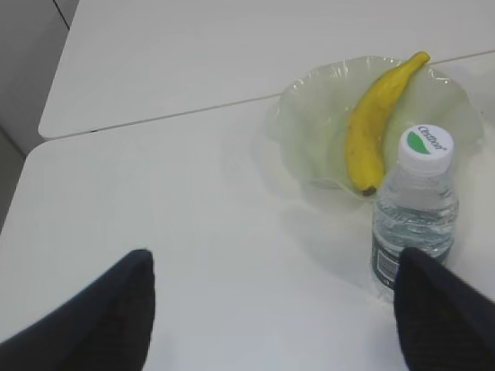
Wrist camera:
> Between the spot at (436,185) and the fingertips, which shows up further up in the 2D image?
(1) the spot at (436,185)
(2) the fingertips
(1) the spot at (436,185)
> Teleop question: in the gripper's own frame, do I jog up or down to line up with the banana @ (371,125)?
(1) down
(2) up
(1) down
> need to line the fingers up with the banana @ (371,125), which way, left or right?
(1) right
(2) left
(1) right
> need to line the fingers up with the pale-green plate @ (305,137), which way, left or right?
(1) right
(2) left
(1) right
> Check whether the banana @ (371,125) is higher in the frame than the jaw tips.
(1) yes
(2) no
(1) yes
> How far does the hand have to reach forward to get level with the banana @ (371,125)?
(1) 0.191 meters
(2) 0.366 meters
(2) 0.366 meters
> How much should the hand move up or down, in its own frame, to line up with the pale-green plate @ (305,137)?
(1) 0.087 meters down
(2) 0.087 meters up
(1) 0.087 meters down
